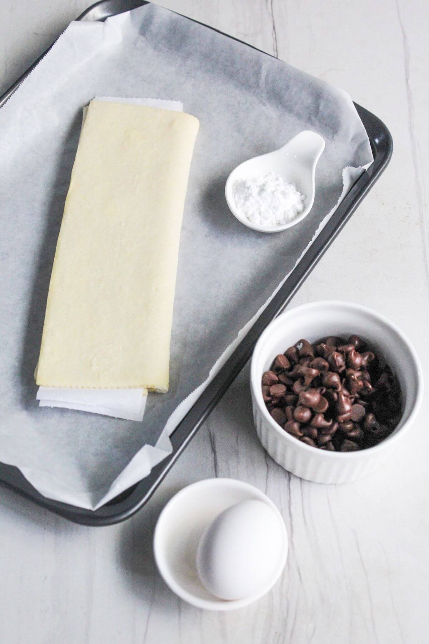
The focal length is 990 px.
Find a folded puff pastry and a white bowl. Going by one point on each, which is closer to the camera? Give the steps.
Folded puff pastry: at (118, 252), depth: about 66.4 cm
White bowl: at (313, 331), depth: about 60.3 cm
Depths: 60.3 < 66.4
Answer: white bowl
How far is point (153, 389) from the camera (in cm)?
62.0
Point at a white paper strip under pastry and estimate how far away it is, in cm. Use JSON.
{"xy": [105, 397], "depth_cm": 61.3}
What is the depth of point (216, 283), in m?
0.663
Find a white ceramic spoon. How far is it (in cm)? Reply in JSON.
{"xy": [288, 169], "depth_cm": 70.8}
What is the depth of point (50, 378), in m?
0.614
